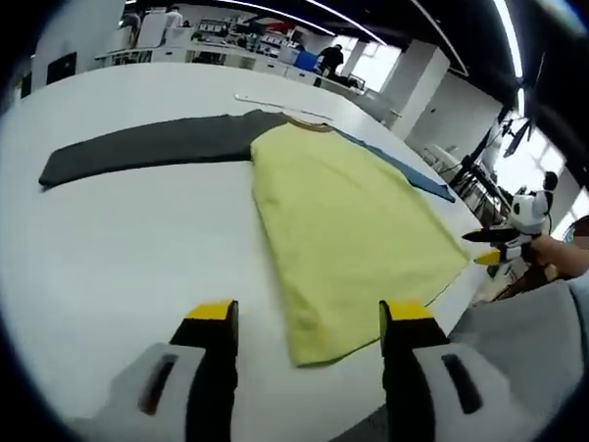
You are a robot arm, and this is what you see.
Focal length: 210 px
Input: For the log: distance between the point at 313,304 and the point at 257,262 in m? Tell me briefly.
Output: Around 0.06 metres.
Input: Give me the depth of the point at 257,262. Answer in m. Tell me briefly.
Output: The point at 257,262 sits about 0.17 metres away.
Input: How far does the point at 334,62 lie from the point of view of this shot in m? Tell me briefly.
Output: 3.61 metres from the camera.
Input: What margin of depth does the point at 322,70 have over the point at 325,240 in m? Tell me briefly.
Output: Approximately 1.93 metres.
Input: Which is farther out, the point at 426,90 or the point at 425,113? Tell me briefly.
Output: the point at 425,113
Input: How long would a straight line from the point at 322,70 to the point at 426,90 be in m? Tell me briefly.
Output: Estimated: 2.66 metres.
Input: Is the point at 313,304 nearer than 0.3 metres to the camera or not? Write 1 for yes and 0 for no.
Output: 1
